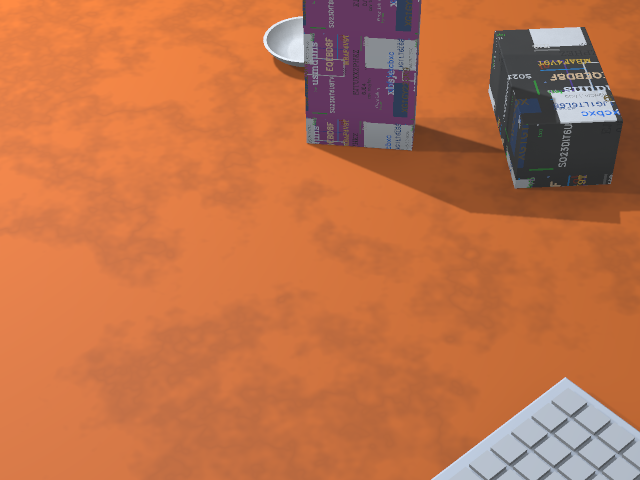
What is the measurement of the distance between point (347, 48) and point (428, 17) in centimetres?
23.8

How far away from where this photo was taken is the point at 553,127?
892mm

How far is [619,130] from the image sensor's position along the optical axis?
2.944 feet

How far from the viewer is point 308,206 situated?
0.920 meters

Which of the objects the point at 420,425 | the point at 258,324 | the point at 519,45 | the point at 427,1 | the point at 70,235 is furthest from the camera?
the point at 427,1

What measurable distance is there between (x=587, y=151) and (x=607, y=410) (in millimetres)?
243

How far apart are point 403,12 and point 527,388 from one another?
0.986 feet

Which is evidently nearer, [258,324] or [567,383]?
[567,383]

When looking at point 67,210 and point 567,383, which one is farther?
point 67,210

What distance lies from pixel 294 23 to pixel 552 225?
34.1cm

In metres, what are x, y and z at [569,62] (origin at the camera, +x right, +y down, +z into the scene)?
(0.203, -0.145, 0.950)

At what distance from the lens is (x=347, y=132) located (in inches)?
38.04

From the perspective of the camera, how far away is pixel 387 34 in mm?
898

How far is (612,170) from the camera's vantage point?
92.4cm

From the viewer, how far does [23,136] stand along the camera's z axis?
0.994 meters

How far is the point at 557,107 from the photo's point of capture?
2.966 feet

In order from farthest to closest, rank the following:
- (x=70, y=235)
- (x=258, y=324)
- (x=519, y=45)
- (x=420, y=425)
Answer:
(x=519, y=45)
(x=70, y=235)
(x=258, y=324)
(x=420, y=425)

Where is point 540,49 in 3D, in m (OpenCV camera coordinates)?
(0.183, -0.158, 0.965)

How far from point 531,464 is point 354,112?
0.355m

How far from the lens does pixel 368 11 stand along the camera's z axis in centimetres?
88.6

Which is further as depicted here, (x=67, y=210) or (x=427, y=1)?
(x=427, y=1)

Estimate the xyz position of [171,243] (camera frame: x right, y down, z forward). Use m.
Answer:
(-0.113, 0.003, 0.891)

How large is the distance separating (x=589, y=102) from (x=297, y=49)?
295 millimetres
